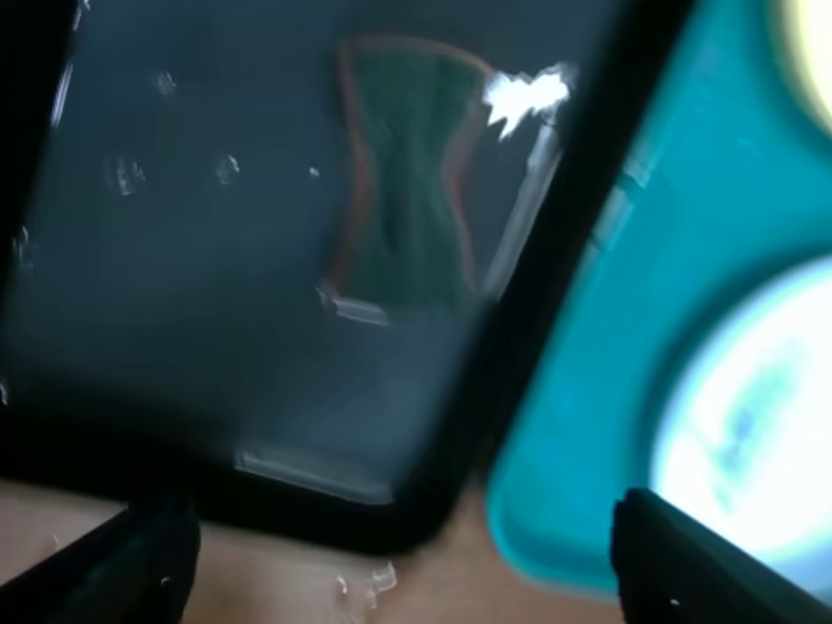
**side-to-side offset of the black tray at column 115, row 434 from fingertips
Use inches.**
left: 4.6 in

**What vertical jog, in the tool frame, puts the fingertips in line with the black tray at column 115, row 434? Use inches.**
down: 2.8 in

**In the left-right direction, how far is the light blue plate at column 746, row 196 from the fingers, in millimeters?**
right: 150 mm

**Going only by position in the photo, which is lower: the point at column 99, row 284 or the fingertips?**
the fingertips

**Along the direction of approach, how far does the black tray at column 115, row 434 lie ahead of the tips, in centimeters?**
about 10.9 cm

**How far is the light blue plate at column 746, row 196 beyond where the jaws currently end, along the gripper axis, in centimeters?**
about 17.5 cm

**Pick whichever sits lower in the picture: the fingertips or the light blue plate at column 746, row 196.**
the fingertips

